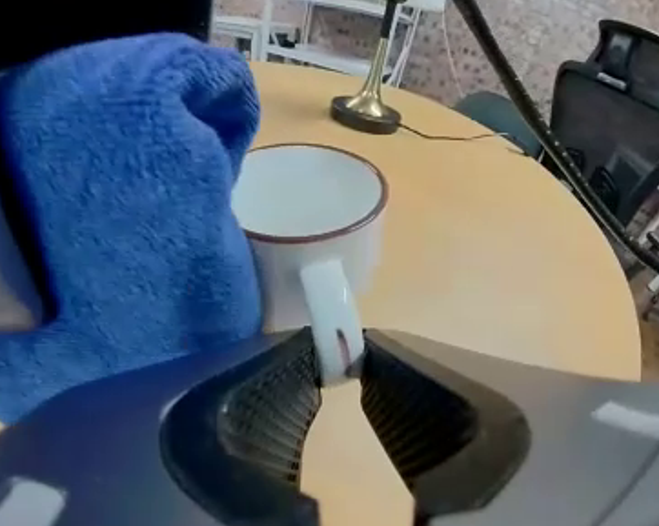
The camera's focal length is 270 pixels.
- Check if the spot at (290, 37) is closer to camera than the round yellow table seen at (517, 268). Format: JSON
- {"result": false}
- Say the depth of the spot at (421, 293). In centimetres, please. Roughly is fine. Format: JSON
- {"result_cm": 21}
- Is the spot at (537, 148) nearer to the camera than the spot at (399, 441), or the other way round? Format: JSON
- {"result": "spot at (399, 441)"}
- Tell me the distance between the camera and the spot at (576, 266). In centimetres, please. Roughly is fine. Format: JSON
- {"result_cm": 26}
